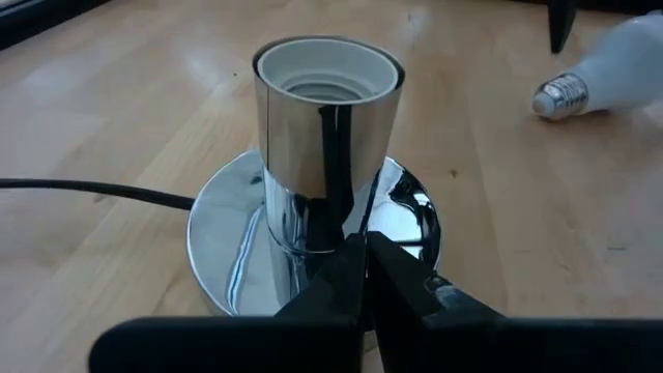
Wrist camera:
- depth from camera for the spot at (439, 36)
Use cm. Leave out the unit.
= 31.8
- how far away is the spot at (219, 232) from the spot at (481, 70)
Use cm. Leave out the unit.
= 24.5
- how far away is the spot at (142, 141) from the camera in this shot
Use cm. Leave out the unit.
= 18.3
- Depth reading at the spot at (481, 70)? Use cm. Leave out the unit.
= 27.3
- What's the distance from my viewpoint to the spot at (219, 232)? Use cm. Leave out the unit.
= 13.4
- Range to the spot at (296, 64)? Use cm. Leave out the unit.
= 10.1
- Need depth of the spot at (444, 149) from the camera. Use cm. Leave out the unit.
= 19.6
